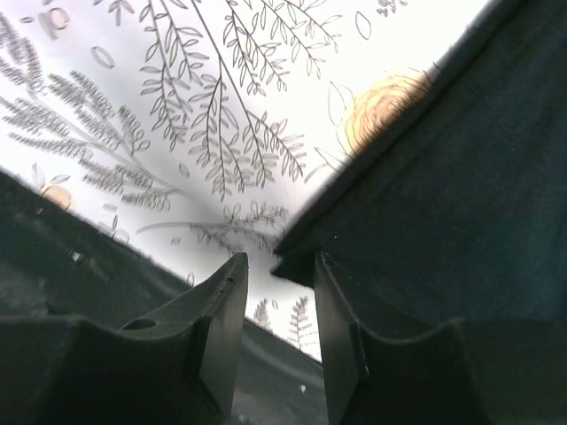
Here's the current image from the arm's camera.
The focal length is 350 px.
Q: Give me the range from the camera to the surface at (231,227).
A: 0.152 m
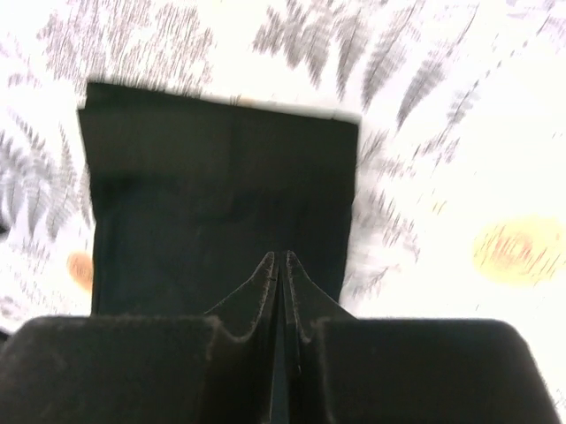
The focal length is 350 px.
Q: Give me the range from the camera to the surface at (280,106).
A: 0.175 m
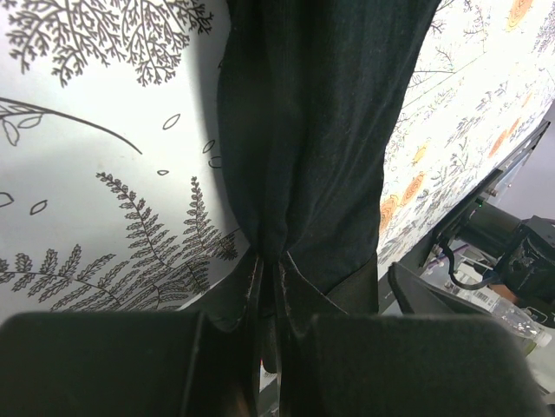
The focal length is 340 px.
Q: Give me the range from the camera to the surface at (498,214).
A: 0.440 m
